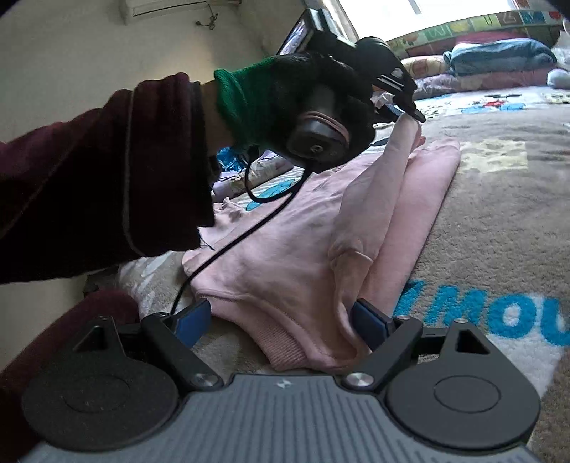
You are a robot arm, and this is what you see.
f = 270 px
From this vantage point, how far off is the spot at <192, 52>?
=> Somewhere near 1.69m.
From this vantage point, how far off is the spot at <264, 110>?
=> Somewhere near 0.16m.
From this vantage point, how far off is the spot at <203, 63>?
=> Somewhere near 1.76m.
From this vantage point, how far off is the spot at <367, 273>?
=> Somewhere near 0.17m.
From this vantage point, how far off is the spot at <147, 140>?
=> Somewhere near 0.14m.
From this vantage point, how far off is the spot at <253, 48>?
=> Somewhere near 1.97m.
